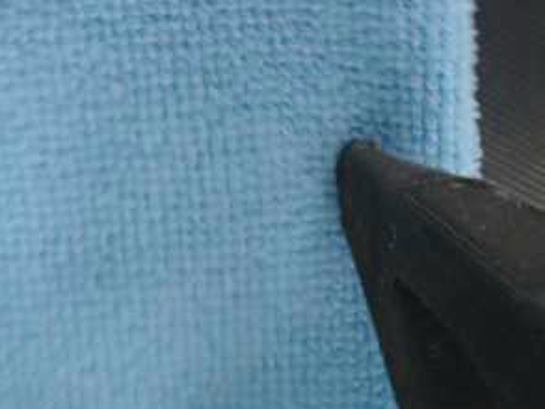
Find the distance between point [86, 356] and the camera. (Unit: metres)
0.169
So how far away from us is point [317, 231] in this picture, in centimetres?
16.6
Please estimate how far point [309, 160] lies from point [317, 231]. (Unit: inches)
0.4
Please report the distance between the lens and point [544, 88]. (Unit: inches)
6.3
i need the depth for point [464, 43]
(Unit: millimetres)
163
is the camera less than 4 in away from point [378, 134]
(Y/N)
N
